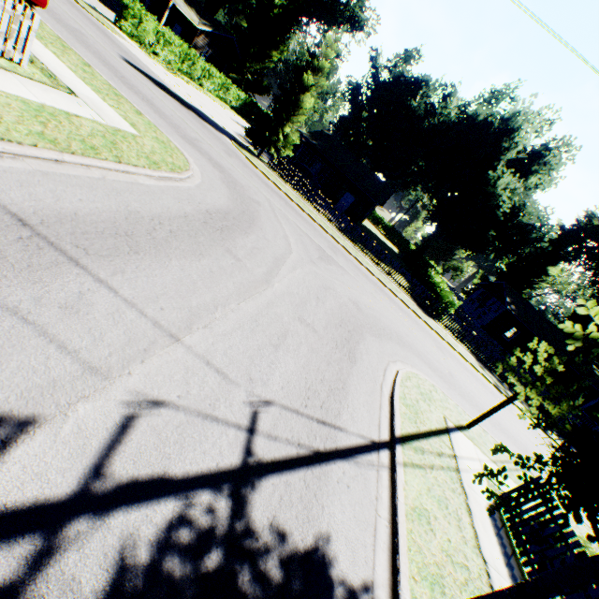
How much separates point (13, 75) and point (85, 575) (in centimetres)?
995

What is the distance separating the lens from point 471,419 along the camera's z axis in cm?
1078

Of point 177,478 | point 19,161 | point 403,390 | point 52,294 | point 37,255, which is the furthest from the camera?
point 403,390

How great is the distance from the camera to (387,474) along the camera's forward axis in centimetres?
554

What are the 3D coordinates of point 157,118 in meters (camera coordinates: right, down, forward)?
(-6.01, -7.68, 12.70)

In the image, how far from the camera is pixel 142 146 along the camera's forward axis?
8.96 m

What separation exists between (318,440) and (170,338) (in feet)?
9.50

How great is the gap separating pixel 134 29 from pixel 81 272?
30557 millimetres

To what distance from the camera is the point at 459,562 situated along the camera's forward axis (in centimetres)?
491

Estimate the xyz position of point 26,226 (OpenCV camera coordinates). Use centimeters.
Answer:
(-384, -103, 422)

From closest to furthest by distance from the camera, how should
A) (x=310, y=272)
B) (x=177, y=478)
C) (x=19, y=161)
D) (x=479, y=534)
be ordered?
(x=177, y=478) → (x=19, y=161) → (x=479, y=534) → (x=310, y=272)

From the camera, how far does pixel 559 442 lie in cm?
1953

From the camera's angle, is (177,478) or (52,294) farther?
(52,294)

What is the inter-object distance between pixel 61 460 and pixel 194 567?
152 centimetres

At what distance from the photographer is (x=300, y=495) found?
3990 mm

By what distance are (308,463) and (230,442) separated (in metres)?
1.33

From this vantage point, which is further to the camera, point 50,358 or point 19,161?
point 19,161

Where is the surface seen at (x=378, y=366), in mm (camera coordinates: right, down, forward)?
(2354, 1992, 8914)

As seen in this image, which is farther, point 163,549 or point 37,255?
point 37,255

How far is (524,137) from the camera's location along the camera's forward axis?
30.8 meters

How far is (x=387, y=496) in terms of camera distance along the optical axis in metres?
5.11

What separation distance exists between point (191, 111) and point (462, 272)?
6710cm

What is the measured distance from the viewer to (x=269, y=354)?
5785mm
